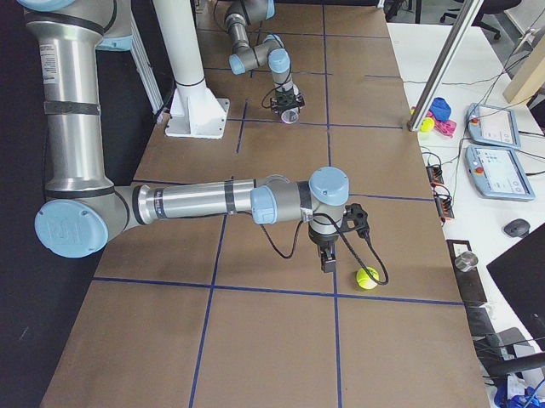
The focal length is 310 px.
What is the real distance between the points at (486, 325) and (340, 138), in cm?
87.5
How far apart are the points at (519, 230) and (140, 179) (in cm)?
150.3
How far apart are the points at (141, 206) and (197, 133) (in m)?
0.76
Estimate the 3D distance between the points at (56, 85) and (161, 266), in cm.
67.2
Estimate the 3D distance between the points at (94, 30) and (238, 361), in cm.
86.0
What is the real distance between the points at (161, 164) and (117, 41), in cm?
70.1
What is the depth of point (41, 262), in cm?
91.9
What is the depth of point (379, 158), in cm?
134.5
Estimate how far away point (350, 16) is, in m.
2.06
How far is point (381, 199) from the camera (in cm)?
122.0
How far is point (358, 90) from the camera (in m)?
1.62
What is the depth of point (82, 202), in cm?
56.3
